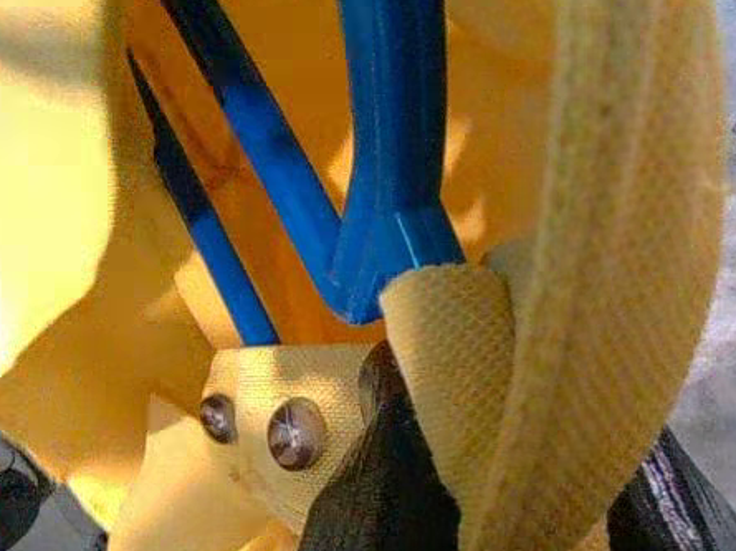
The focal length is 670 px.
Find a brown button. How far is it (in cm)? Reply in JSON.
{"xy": [295, 429], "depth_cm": 9.8}
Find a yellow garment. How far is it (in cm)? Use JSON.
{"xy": [544, 379], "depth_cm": 6.5}
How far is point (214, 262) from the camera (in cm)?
11.3
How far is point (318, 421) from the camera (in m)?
0.096
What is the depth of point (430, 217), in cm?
7.5
